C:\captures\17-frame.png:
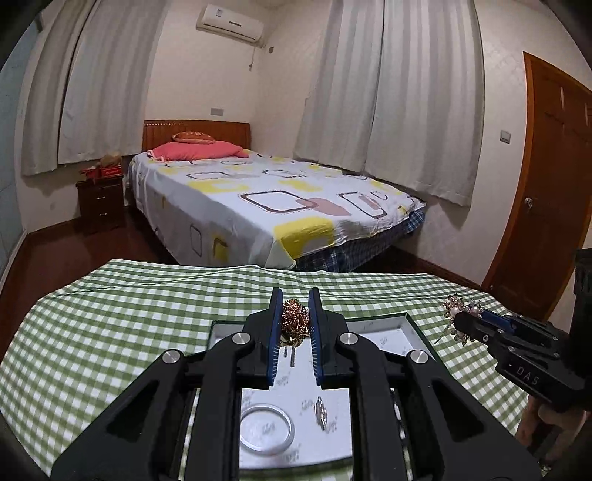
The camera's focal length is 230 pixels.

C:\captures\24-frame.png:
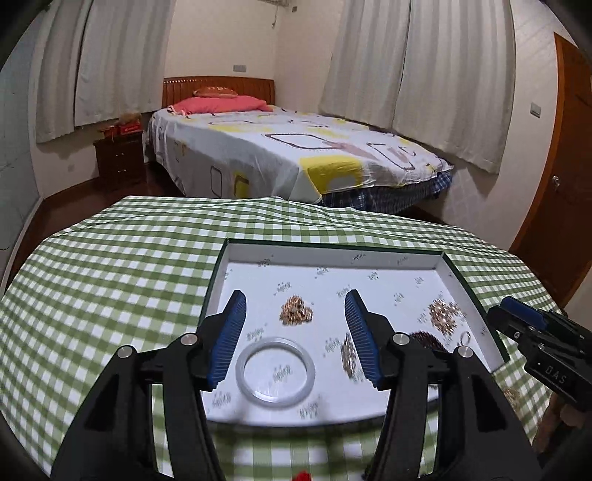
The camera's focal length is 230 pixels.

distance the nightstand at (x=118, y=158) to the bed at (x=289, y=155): 5.8 ft
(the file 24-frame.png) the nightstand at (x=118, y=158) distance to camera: 4.6 ft
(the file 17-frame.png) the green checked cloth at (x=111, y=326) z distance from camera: 0.9 ft
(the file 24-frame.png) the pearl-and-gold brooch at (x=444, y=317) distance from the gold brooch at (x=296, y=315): 0.6 ft
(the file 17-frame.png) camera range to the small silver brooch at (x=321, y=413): 0.7 ft
